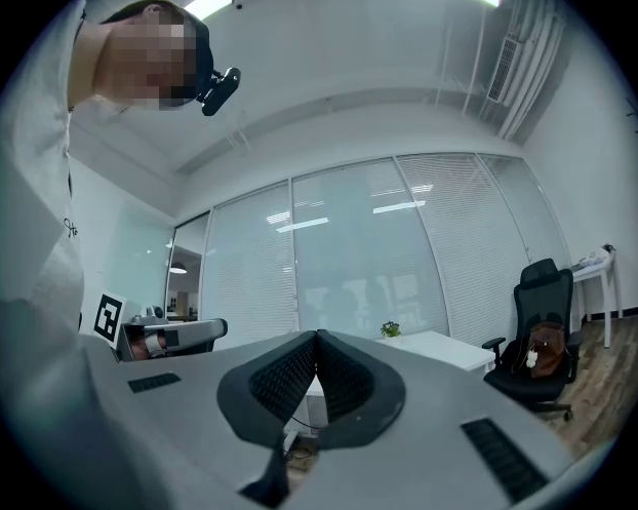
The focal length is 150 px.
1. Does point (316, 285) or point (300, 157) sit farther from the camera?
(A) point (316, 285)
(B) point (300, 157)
B
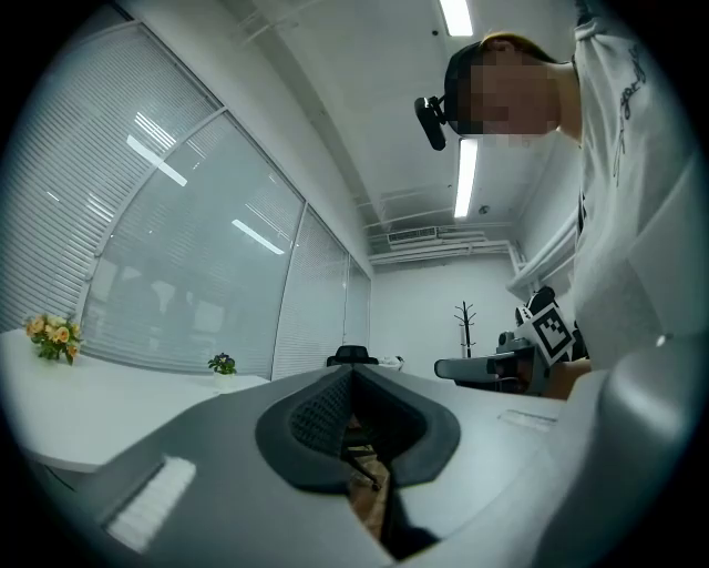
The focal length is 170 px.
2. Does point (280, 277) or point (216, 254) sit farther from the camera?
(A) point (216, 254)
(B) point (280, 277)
B
